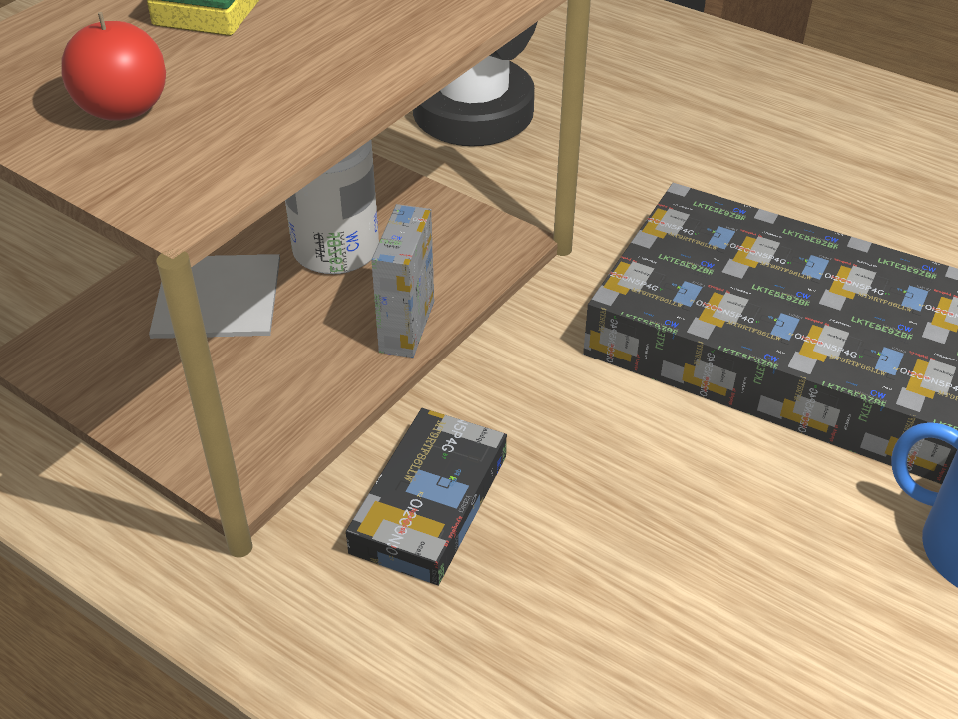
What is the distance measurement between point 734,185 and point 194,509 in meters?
0.584

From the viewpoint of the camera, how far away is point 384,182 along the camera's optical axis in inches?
42.26

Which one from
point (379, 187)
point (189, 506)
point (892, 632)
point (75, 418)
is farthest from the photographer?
point (379, 187)

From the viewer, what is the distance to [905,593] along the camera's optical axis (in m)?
0.773

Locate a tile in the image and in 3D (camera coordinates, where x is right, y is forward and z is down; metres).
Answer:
[229,296], at (-0.204, 0.954, -0.052)

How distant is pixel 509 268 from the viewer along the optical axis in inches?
38.88

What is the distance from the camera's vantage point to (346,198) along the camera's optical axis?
3.041 ft

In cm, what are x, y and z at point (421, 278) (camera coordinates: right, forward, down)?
(-4.4, 89.4, -6.2)

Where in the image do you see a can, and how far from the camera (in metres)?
(336, 216), 0.935 metres

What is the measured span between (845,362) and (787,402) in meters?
0.050

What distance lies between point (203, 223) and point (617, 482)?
359 mm

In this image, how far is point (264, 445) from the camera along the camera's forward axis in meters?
0.846

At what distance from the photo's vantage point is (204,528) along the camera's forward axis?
2.655 ft

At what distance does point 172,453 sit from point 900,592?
511 millimetres

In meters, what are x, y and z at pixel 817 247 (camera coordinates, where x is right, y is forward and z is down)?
(0.272, 0.941, -0.090)

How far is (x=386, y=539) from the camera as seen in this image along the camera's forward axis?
2.526 ft

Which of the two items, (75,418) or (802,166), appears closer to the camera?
(75,418)

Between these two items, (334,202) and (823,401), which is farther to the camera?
(334,202)

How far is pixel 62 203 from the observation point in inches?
25.95
